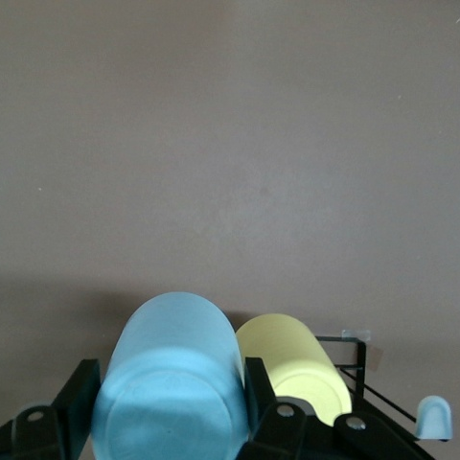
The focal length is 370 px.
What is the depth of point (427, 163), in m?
0.391
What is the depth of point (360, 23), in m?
0.387
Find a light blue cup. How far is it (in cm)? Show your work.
Pixel: (170, 402)
Opposite edges: (106, 376), (241, 376)
Size in the image = 241 - 106 = 135 px
Actual size ≈ 5.3 cm
Distance from the camera = focal length * actual size / size in the image = 370 * 5.3 / 135 = 14.5 cm
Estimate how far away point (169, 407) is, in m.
0.133
